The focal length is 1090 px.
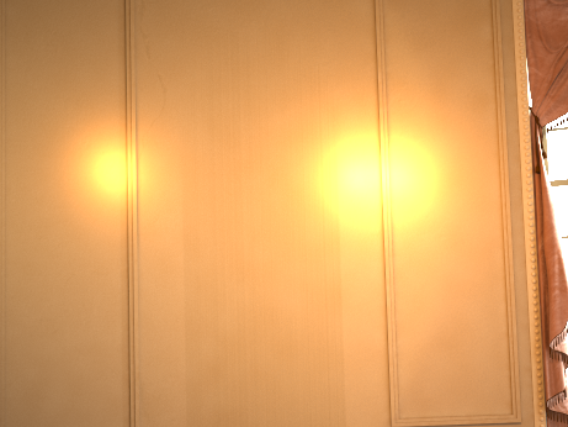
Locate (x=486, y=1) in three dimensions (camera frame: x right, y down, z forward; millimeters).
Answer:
(1134, -1184, 6112)

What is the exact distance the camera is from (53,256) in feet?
18.0

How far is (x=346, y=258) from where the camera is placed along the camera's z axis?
5.93 meters

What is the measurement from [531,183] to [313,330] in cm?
143

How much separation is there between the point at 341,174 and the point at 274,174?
1.22 feet

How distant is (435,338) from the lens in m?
5.86

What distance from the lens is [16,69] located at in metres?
5.54

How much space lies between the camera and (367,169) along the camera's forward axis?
19.7ft

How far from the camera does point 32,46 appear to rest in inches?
221

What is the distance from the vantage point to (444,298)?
232 inches

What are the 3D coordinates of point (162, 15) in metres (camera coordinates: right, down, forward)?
(-0.64, -1.05, 5.94)

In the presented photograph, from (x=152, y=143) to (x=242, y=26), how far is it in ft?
2.76

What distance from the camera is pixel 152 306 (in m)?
5.66

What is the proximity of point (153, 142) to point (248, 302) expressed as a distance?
97 centimetres

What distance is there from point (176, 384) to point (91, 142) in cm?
130

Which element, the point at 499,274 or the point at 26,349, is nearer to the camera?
the point at 26,349

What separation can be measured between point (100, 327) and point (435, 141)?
2.06 metres

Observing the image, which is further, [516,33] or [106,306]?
[516,33]

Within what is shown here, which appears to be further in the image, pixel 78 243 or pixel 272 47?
pixel 272 47

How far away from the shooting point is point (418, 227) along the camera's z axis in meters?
5.96

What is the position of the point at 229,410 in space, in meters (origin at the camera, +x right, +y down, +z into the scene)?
(-0.28, 1.03, 5.70)
